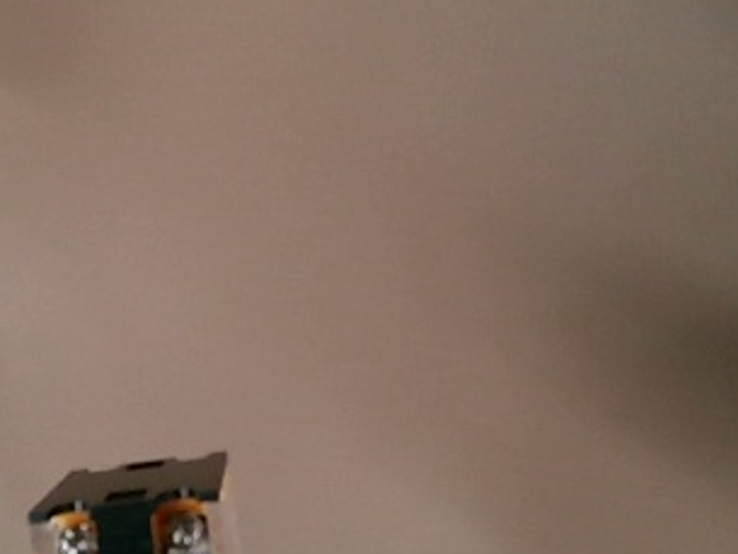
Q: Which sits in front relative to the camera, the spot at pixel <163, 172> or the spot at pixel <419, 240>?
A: the spot at pixel <419, 240>
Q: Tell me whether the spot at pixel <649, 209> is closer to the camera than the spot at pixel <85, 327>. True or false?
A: true
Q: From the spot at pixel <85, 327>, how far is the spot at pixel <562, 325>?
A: 31.0 centimeters
